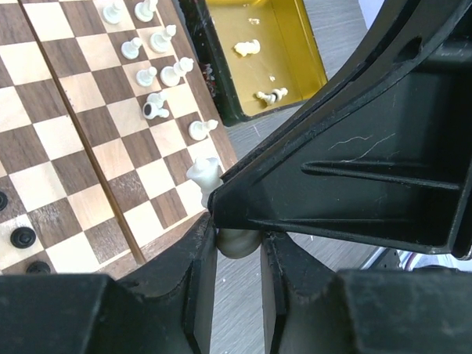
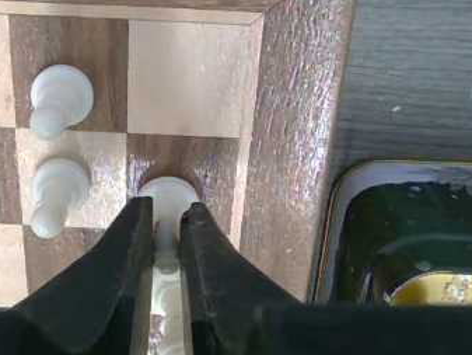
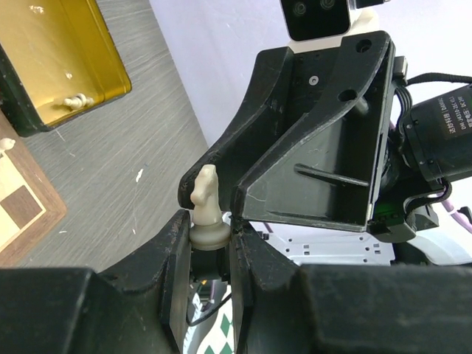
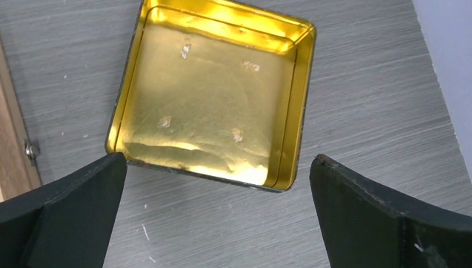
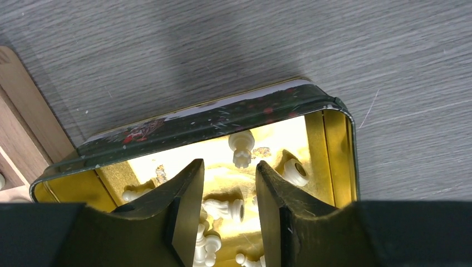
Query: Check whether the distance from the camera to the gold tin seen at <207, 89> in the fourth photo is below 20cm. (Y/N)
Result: N.
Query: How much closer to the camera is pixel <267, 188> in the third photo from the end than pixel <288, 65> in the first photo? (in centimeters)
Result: 36.6cm.
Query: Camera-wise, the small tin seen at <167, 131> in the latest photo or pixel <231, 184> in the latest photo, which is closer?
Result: The small tin seen at <167, 131> in the latest photo.
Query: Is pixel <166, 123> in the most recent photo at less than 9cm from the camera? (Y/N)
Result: N.
